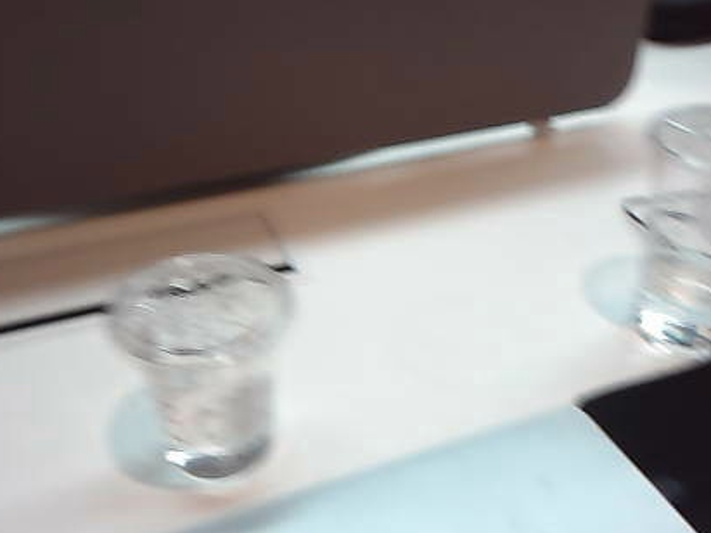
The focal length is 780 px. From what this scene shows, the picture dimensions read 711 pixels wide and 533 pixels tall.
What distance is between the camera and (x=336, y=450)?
464 mm

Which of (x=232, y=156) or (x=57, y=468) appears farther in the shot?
(x=232, y=156)

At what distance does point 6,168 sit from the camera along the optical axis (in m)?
0.627

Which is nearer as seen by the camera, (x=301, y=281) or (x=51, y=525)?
(x=51, y=525)

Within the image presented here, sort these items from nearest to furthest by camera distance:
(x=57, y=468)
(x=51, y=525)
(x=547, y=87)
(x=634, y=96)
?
(x=51, y=525) → (x=57, y=468) → (x=547, y=87) → (x=634, y=96)

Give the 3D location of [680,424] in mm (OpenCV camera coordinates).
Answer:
(195, 95, 475)

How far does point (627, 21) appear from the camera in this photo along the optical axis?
0.773 m

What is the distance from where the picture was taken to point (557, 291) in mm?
597

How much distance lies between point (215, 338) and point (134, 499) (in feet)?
0.386

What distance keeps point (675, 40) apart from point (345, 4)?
61.1 centimetres

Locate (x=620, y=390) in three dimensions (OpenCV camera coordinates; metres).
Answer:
(0.168, 0.078, 0.500)

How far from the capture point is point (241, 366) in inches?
15.19

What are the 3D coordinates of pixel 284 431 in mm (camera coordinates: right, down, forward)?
(-43, 100, 476)

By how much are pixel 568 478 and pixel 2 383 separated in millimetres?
357

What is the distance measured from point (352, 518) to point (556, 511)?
4.11 inches

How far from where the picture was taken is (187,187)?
0.723 metres

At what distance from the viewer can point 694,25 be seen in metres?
1.051

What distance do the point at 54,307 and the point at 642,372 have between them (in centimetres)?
41.7

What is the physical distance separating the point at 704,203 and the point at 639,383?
12.1 cm

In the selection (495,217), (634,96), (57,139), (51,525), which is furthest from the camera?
(634,96)

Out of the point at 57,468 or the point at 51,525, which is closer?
the point at 51,525

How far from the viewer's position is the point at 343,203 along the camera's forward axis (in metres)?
0.709

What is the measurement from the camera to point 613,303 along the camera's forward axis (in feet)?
1.917
